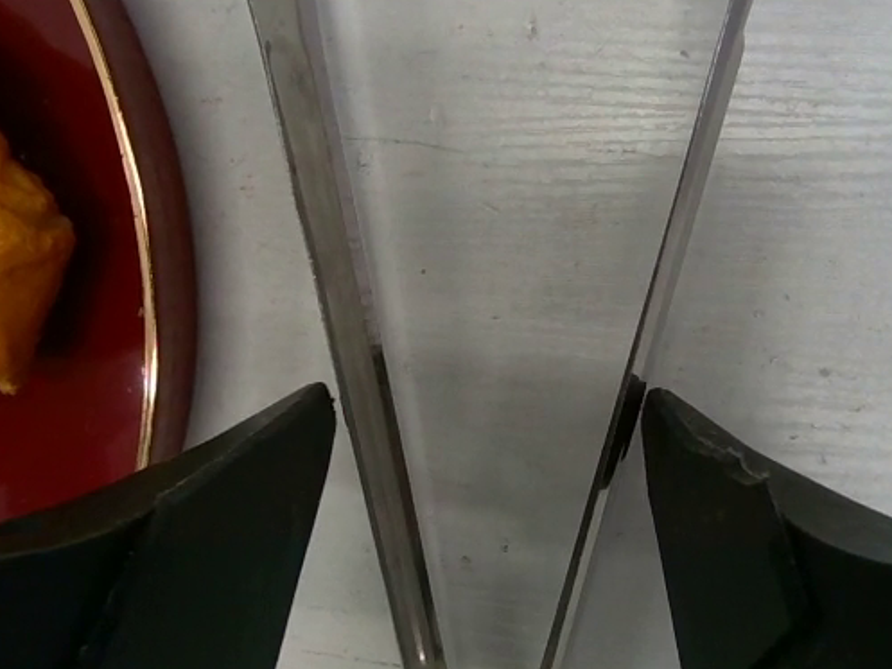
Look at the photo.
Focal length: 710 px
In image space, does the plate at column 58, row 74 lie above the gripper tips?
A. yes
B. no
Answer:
A.
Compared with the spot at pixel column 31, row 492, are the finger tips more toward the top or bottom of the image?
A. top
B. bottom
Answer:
A.
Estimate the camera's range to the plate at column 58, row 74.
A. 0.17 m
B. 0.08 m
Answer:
A.
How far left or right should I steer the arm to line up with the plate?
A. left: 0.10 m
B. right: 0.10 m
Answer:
A.
